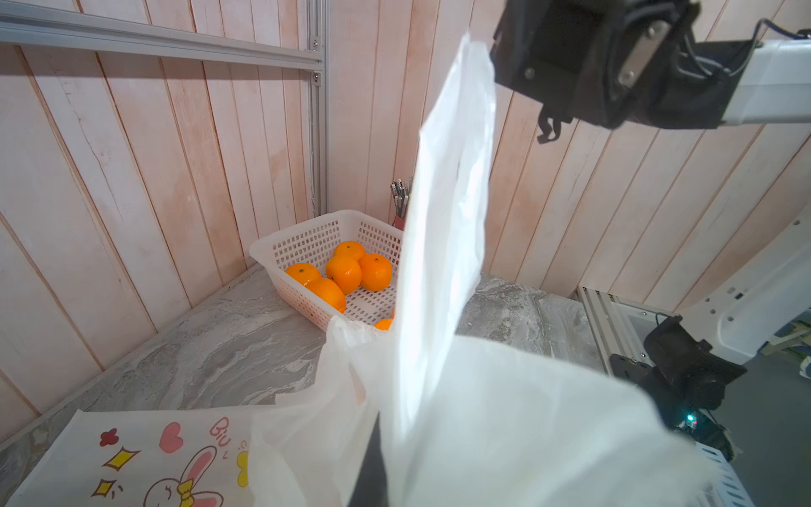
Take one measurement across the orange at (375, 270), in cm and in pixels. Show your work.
Physical size ≈ 6.8 cm
Endpoints: (375, 254), (375, 290)
Size in pixels = 290 - 254 = 36 px
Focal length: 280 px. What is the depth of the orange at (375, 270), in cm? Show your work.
Distance = focal length × physical size / size in pixels = 280 × 6.8 / 36 = 52.9 cm
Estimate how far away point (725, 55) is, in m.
0.17
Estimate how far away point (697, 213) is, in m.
0.58
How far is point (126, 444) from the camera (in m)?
0.32
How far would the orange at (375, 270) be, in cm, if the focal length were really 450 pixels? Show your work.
Distance = focal length × physical size / size in pixels = 450 × 6.8 / 36 = 85.0 cm
